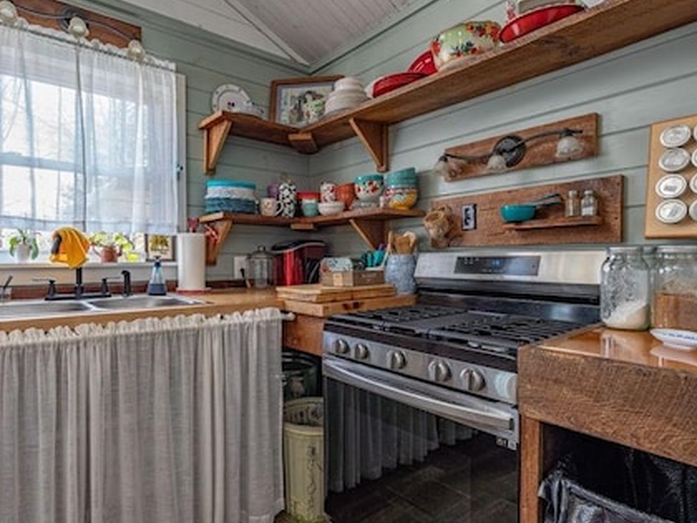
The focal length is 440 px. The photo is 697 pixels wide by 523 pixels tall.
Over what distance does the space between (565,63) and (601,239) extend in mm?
635

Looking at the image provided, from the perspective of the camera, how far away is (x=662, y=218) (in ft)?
4.49

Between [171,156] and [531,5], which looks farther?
[171,156]

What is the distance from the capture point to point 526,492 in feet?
3.43

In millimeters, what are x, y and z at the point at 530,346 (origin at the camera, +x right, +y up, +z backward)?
(410, -196, -1060)

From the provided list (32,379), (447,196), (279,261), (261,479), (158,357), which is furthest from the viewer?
(279,261)

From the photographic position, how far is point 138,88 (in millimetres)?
2062

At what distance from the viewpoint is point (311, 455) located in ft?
5.93

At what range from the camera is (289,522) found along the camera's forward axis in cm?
181

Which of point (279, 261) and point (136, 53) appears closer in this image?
point (136, 53)

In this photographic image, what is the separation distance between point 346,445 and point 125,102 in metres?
1.84

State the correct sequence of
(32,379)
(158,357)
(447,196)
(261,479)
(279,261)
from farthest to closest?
(279,261) > (447,196) > (261,479) > (158,357) > (32,379)

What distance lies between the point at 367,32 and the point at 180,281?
1650 mm

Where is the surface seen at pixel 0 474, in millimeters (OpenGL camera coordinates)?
(-982, -598, -1134)

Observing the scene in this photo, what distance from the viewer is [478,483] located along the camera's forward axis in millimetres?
1150

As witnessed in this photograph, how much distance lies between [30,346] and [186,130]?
1.43 meters

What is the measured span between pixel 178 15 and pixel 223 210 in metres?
1.05

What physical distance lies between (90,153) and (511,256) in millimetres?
1880

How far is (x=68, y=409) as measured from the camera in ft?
4.07

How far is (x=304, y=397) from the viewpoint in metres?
2.16

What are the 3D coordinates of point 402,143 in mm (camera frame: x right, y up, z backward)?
(252, 585, -2233)

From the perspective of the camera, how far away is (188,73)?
7.44ft

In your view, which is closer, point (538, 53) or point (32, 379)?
point (32, 379)
